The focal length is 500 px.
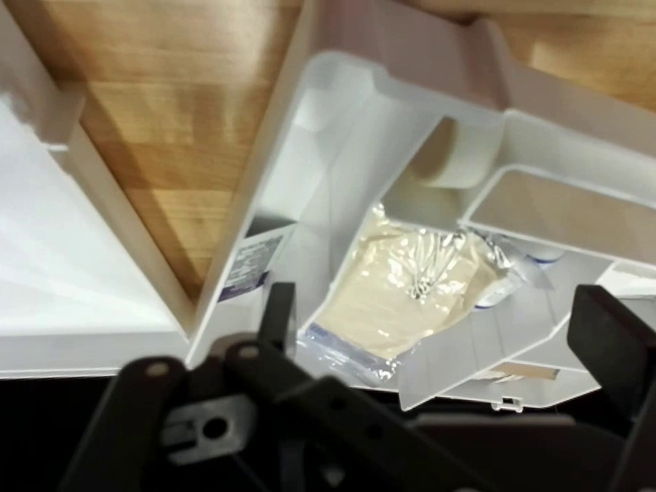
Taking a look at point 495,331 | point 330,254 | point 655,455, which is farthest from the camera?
point 495,331

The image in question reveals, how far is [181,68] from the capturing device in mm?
151

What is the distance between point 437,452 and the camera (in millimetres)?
75

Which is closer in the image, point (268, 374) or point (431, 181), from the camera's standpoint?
point (268, 374)

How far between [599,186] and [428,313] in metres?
0.09

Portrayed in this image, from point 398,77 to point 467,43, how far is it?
0.04 m

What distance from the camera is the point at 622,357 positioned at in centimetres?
13.0

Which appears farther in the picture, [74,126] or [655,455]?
[74,126]

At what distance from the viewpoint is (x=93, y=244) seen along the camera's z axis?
0.23m

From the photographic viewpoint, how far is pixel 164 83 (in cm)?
15.6

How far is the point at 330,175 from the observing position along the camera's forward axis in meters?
0.18

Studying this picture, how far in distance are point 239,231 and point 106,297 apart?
0.16m

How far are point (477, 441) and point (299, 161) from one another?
119 millimetres

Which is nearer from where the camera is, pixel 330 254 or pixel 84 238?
pixel 330 254

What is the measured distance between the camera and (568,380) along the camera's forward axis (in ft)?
0.98

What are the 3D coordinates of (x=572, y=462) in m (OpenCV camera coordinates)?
(0.042, 0.037, 0.084)

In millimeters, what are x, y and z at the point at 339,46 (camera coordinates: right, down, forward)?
(2, -39, 98)

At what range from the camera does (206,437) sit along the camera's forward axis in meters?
0.11

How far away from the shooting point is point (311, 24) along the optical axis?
0.11 metres

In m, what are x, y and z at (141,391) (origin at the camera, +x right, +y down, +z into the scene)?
(-0.036, 0.028, 0.099)

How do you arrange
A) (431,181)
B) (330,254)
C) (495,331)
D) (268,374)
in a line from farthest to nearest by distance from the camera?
1. (495,331)
2. (330,254)
3. (431,181)
4. (268,374)

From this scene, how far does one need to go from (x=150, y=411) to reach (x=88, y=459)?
1.3cm

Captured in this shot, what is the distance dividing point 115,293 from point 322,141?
0.539 ft
